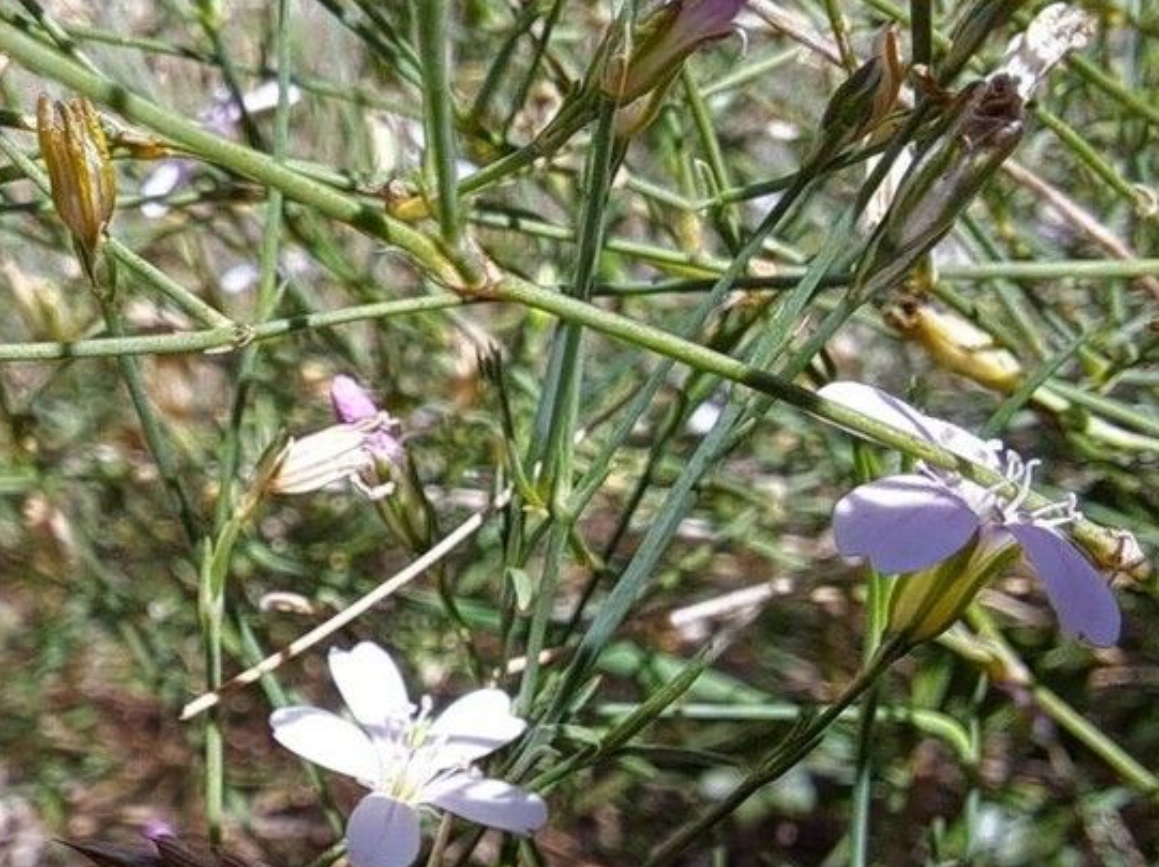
- Say the depth of the white petal at (909,420).
- about 0.087 m
- depth from camera for the petrorhagia saxifraga flower at (962,529)
- about 0.083 m
- From this vantage point, how far off is the spot at pixel (1050,35)?
- about 0.093 m
- Would the spot at pixel (410,750) be more than 0.2 m from the camera in this shot? Reply YES or NO.
- NO
- what depth is the spot at pixel (517,810) at
- about 0.087 m
- Does the spot at pixel (956,341) fall at a range of less than 0.22 m from the camera? Reply YES or NO.
- YES
